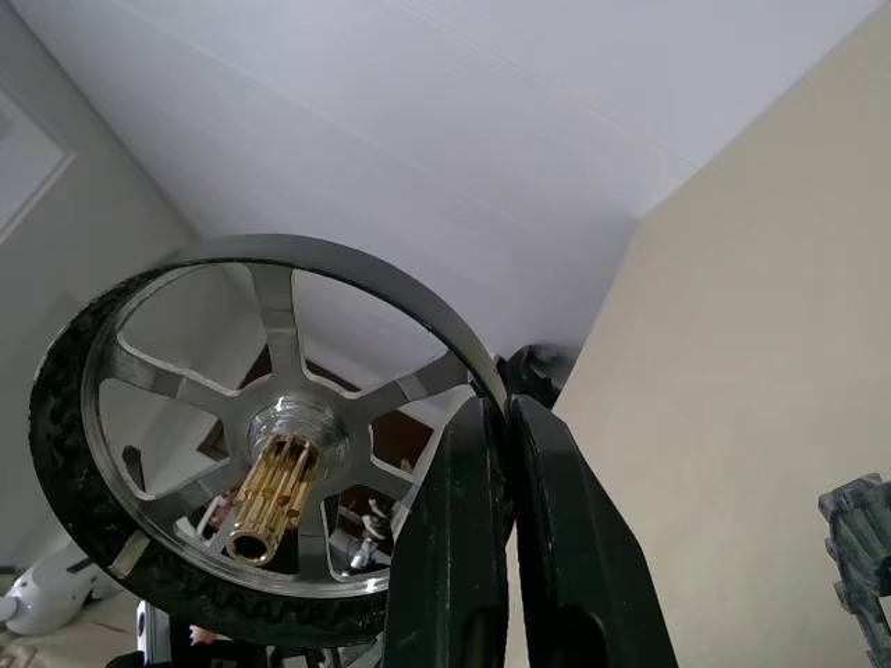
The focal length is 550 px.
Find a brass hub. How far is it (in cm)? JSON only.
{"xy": [286, 440], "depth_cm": 10.4}
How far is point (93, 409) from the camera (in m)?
0.11
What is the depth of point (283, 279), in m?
0.09
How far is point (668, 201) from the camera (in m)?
0.79
